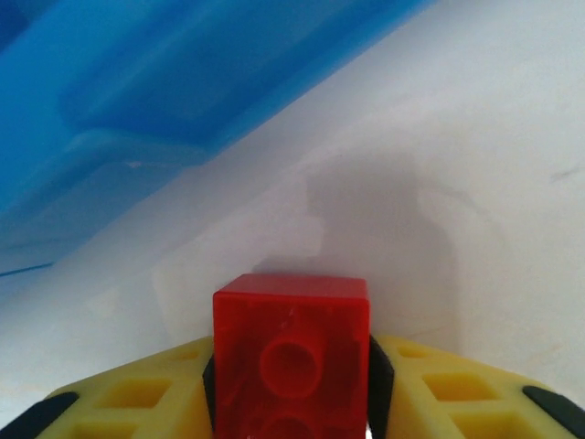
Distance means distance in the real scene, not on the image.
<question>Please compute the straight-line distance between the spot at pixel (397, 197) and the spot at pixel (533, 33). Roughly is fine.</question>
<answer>My estimate is 5 centimeters.</answer>
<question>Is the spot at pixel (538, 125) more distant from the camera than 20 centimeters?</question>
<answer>Nope</answer>
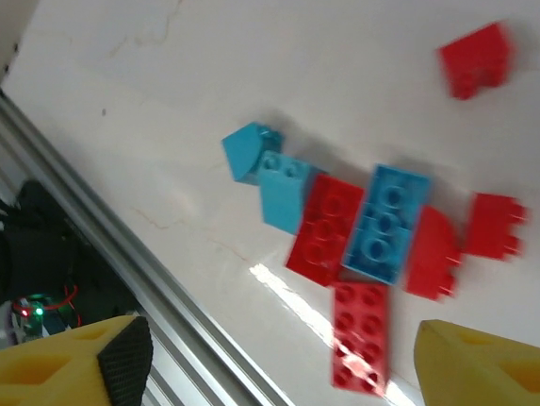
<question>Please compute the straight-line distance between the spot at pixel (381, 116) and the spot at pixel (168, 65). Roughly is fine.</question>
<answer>My estimate is 19 centimeters.</answer>
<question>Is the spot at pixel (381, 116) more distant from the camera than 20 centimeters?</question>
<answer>Yep</answer>
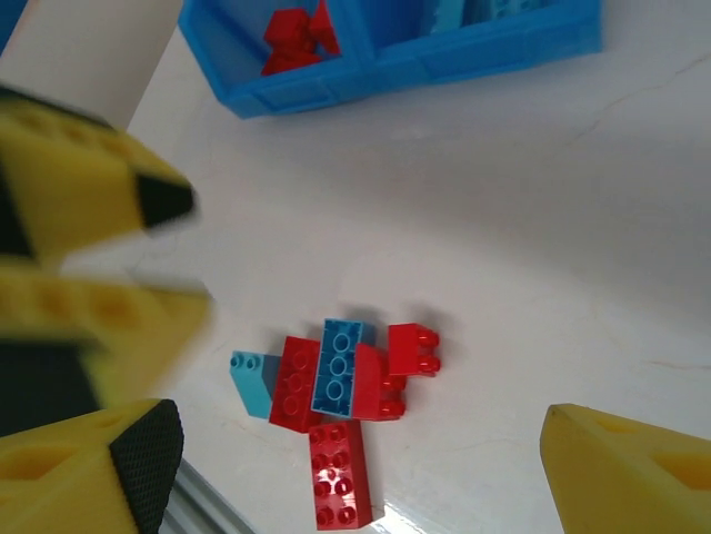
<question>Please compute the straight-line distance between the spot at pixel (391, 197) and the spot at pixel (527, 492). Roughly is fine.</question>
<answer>My estimate is 22 centimeters.</answer>
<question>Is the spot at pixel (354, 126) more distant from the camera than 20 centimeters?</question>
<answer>Yep</answer>
